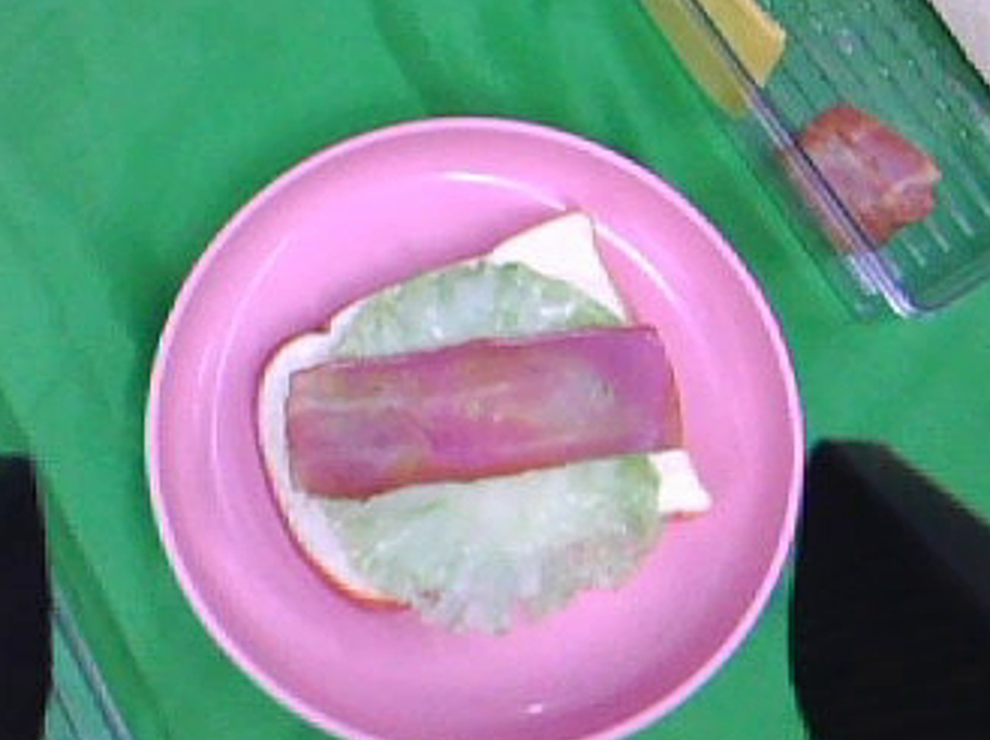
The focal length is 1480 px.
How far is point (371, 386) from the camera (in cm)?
47.7
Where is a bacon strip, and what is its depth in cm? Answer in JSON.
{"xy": [485, 407], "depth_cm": 47.5}
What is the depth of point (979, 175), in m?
0.550
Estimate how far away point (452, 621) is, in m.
0.464
